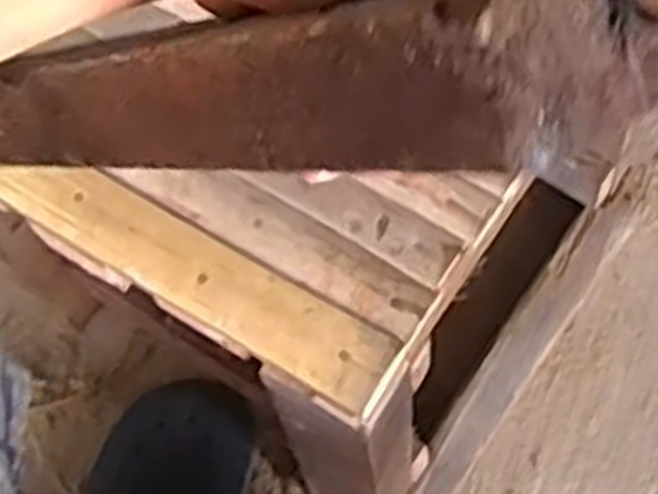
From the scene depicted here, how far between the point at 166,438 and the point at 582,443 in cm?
32.8

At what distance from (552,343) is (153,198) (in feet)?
1.462

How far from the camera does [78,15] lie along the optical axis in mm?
326

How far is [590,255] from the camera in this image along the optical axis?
89.4cm

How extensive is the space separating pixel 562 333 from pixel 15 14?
678mm

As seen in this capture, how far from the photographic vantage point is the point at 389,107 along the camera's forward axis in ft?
0.790

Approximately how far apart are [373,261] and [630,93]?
12.72 inches

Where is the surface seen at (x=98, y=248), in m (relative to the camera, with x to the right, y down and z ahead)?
(-0.110, 0.000, 0.560)

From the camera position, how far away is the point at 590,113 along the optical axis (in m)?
0.224

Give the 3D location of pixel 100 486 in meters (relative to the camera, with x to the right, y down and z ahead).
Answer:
(-0.165, 0.175, 0.859)

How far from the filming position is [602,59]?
0.225 metres

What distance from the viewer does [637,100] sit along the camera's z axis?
23.2cm

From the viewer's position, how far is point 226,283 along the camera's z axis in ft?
1.807

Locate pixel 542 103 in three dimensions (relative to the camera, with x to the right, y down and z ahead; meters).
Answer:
(0.043, -0.029, 0.216)

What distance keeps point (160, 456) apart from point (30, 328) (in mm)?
184

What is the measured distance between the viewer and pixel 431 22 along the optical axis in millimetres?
218

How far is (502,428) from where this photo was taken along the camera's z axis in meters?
0.901
